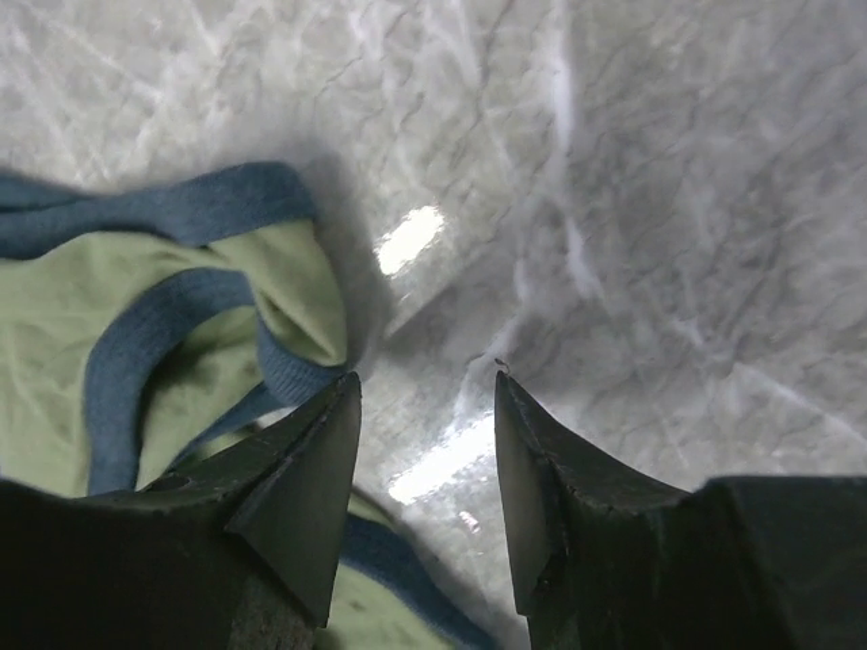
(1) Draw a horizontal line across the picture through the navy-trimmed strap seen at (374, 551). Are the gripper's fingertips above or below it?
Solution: above
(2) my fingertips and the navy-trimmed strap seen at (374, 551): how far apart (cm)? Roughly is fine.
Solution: 6
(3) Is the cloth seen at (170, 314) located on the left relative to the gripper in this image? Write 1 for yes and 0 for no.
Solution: 1
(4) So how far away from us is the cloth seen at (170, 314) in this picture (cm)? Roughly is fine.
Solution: 15
